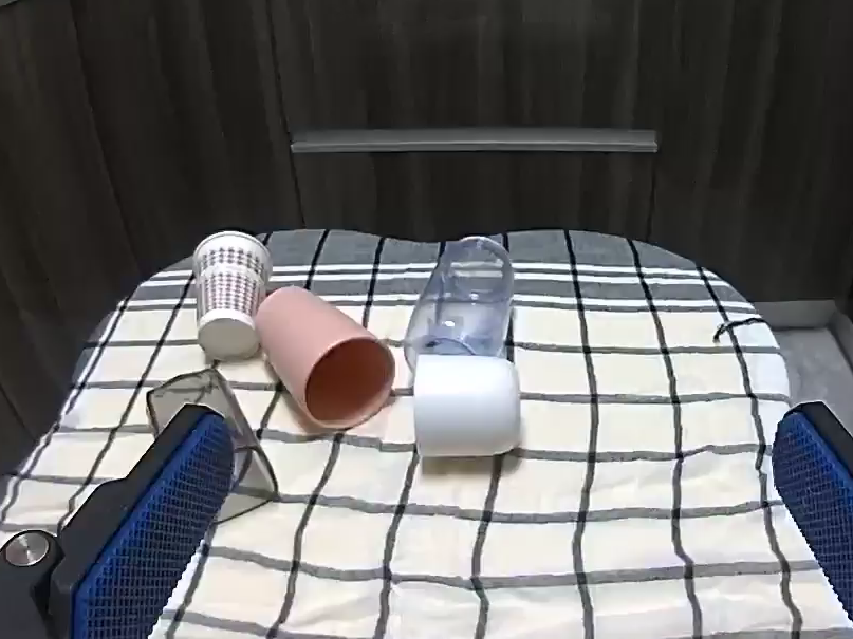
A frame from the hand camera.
Which way across the photo must the pink cup @ (336, 392) be dragged so that it reaches the white cup @ (466, 401)? Answer right or left.

right

With fingers that open to 100 mm, is the white cup @ (466, 401) too wide for the gripper to close around it? Reply YES or NO.

NO

